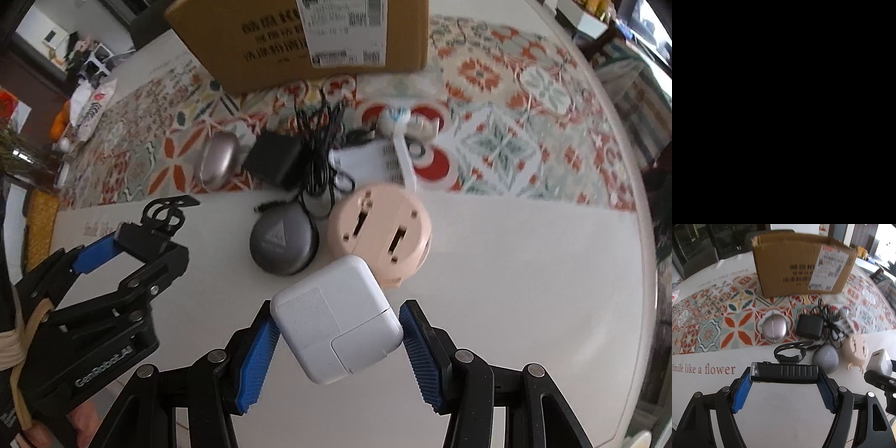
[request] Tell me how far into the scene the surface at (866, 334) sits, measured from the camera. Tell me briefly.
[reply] 221 millimetres or so.
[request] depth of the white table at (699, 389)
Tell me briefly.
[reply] Maybe 170 millimetres.
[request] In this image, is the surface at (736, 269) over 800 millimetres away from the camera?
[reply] no
